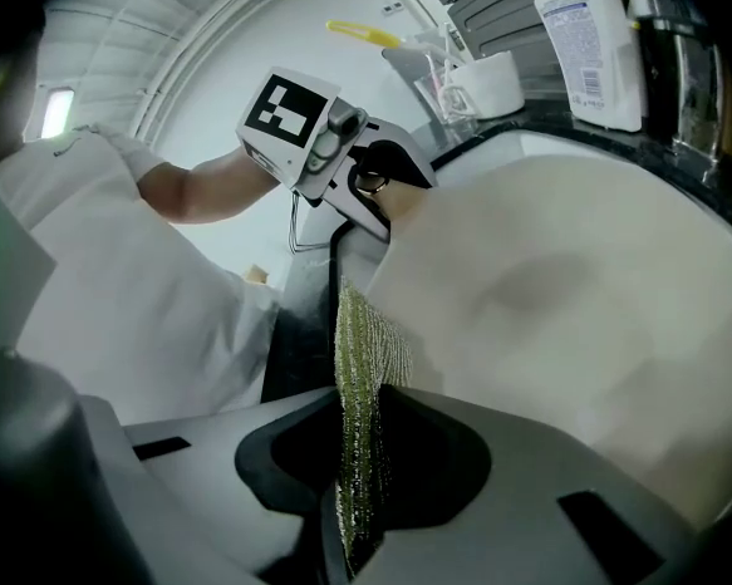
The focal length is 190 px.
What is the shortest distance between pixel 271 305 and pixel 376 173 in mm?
222

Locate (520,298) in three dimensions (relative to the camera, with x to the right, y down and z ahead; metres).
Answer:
(0.149, 0.006, 0.152)

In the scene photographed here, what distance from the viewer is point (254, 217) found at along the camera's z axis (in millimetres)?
1902

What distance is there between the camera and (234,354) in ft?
0.55

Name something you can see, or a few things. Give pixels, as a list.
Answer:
- limp-looking scrubber (366, 353)

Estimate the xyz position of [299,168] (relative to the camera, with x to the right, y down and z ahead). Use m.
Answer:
(-0.054, -0.099, 0.132)

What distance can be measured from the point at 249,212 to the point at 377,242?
7.487ft

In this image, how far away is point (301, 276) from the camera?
0.816ft

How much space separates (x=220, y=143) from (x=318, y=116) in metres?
2.30

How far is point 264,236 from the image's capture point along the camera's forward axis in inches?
81.68

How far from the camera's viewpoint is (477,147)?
0.20 m

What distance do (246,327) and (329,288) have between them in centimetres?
10.8

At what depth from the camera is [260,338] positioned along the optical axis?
0.20m

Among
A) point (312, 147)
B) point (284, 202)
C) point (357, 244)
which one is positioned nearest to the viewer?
point (312, 147)

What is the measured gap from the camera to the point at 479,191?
6.04 inches

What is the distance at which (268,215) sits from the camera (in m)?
1.91

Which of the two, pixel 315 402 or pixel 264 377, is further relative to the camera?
pixel 264 377

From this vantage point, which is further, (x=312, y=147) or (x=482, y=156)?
(x=482, y=156)
